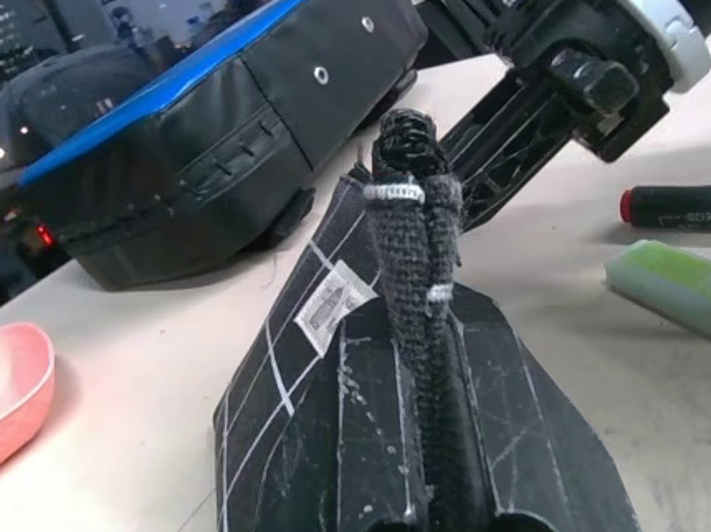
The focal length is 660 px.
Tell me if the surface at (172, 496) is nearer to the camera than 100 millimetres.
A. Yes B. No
B

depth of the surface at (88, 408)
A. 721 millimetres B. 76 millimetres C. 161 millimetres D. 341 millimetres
D

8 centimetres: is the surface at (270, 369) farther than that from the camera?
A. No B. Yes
B

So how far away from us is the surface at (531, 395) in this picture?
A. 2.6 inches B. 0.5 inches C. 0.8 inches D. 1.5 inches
A

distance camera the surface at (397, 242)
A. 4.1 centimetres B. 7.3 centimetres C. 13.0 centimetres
B

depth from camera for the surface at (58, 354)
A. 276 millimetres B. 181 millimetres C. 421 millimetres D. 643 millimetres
C

